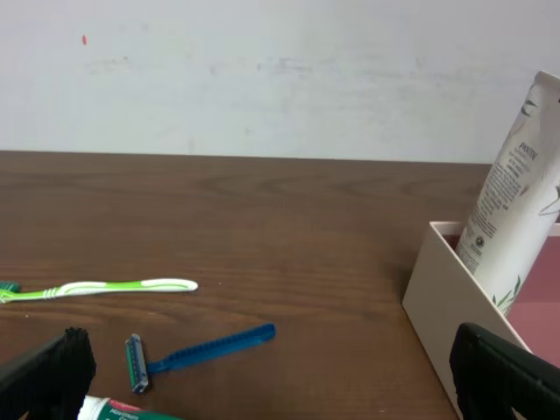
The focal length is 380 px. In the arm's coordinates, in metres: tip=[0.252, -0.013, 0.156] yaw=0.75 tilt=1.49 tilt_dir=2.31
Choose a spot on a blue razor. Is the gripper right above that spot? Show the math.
Blue razor: at (215, 349)
Going straight down, the gripper lands: below the picture
Error right in the picture ~ -0.024 m
Error up in the picture ~ 0.133 m
Picture right, in the arm's axes = (cos(yaw), sin(yaw)) = (cos(0.75), sin(0.75)) = (0.732, 0.682)
Picture up, in the arm's axes = (-sin(yaw), cos(yaw)) = (-0.682, 0.732)
Move = error right * picture right + error up * picture up = -0.024 * (0.732, 0.682) + 0.133 * (-0.682, 0.732) = (-0.108, 0.081) m
New position = tip + move = (0.252, -0.013) + (-0.108, 0.081) = (0.144, 0.068) m
Distance to move = sqrt((-0.108)**2 + 0.081**2) = 0.135 m
Lined up (within 0.02 m)? 0.135 >= 0.02, so no
